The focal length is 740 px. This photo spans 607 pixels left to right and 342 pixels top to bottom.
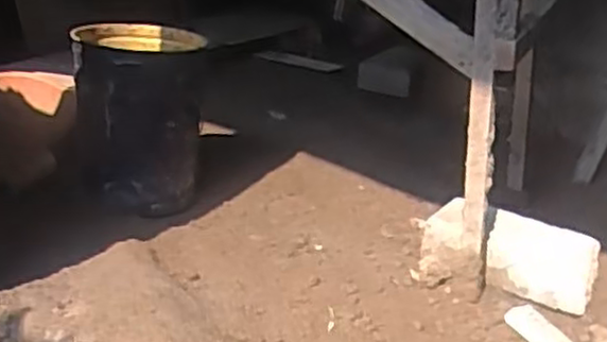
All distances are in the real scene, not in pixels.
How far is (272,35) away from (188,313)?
1.836 meters

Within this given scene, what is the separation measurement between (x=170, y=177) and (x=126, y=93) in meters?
0.211

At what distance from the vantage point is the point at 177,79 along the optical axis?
5.056 ft

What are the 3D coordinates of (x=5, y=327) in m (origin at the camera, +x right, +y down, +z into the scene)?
(-0.424, 0.223, 1.043)

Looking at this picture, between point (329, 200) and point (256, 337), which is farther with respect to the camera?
point (329, 200)

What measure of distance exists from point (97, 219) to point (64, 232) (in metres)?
0.078

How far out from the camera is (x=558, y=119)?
217.5 cm

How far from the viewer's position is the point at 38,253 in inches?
62.81

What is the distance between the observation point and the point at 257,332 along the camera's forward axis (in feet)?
4.076

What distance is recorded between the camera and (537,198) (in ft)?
6.908

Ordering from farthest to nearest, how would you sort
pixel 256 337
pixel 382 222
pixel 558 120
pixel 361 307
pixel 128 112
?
1. pixel 558 120
2. pixel 382 222
3. pixel 128 112
4. pixel 361 307
5. pixel 256 337

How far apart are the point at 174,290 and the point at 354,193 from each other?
73.0 centimetres

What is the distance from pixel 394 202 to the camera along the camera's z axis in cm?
191.1

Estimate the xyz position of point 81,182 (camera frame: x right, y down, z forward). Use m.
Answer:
(-0.481, 0.024, 1.586)

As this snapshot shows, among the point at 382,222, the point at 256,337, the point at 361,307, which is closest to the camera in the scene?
the point at 256,337

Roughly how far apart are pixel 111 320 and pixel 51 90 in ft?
3.567

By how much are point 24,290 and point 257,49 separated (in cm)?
190.6

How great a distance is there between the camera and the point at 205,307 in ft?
4.201

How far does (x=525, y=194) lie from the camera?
210.2 cm

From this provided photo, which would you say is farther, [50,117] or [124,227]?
[50,117]

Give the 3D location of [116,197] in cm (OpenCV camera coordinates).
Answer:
(-40.5, 5.6, 158.7)

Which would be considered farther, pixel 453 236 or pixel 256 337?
pixel 453 236

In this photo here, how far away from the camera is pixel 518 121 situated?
5.960ft
